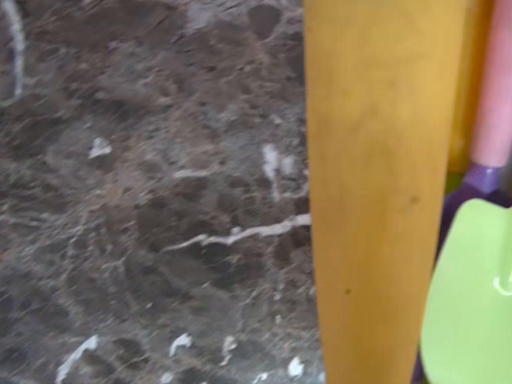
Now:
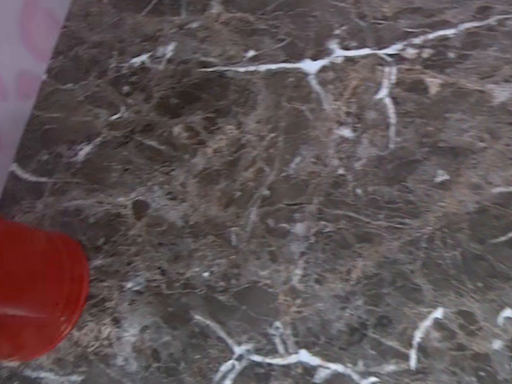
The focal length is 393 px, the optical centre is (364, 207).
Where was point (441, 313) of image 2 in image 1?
[94, 343]
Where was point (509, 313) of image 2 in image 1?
[184, 340]
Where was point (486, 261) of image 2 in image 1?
[158, 275]
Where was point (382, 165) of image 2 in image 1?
[2, 124]
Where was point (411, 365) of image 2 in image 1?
out of view
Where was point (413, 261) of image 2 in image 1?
[55, 275]
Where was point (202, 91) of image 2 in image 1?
out of view
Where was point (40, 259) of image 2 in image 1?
out of view
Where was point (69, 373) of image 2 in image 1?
out of view
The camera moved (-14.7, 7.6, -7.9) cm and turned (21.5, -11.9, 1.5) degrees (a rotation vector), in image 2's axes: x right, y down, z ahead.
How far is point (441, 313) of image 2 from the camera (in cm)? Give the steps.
In image 1: (94, 343)
Lens distortion: small, but non-square pixels can throw off triangulation
Estimated depth ≈ 26.6 cm
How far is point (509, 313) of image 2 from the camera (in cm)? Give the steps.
In image 1: (184, 340)
Lens distortion: small, but non-square pixels can throw off triangulation
Estimated depth ≈ 26.1 cm
